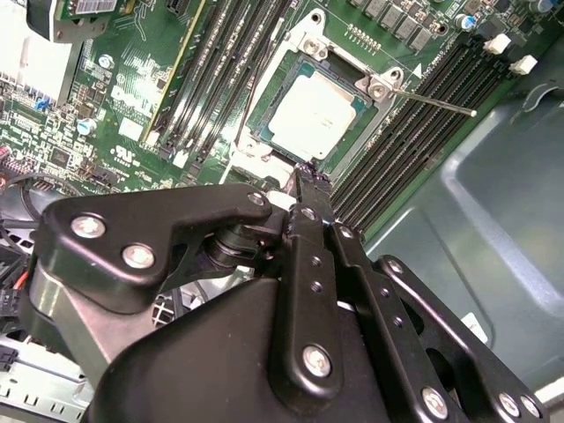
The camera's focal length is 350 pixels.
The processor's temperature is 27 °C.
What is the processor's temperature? 27 °C
Give me the direct distance from the thin metal rod at 433,101 to the cpu at 313,109. No need to be exact. Tell me briefly. Close to 69 millimeters.
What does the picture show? A black robotic gripper reaches over a green circuit board toward a processor in its socket.
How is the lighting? Bright, with some overexposed spots
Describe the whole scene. A black gripper with silver screws fills the lower part of the view, above the inside of a computer. Beyond it is a green circuit board with a square metal-topped processor and dark memory slots on both sides. A smooth grey surface is on the right.
